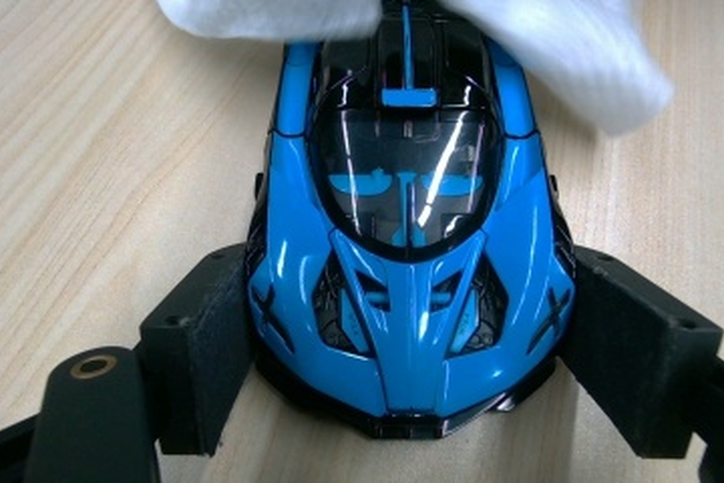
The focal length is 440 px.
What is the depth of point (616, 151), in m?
0.128
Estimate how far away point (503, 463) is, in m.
0.094
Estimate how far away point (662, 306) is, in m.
0.066
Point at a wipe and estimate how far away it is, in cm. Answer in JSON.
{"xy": [572, 39], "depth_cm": 9.5}
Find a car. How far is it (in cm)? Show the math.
Position in the image: (411, 264)
Opposite edges: (252, 219), (562, 219)
Apparent size = 562 - 252 = 310 px
Actual size ≈ 5.9 cm
Depth = focal length × actual size / apparent size = 440 × 5.9 / 310 = 8.4 cm
